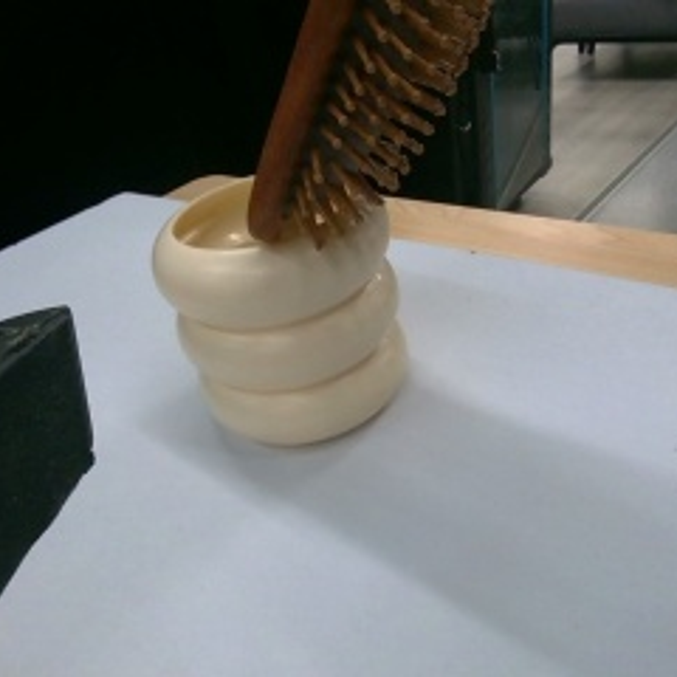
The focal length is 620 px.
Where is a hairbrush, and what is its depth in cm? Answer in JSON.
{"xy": [382, 49], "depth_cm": 18.1}
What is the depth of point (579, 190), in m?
2.15
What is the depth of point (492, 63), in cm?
148.6
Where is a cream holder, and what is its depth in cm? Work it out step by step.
Pixel: (291, 337)
Opposite edges: (178, 325), (396, 294)
Apparent size = √((396 - 178)² + (325 - 294)²) = 220 px
Physical size ≈ 9.4 cm
Distance from the camera = focal length · physical size / apparent size = 620 · 9.4 / 220 = 26.5 cm
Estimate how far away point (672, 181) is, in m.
2.07
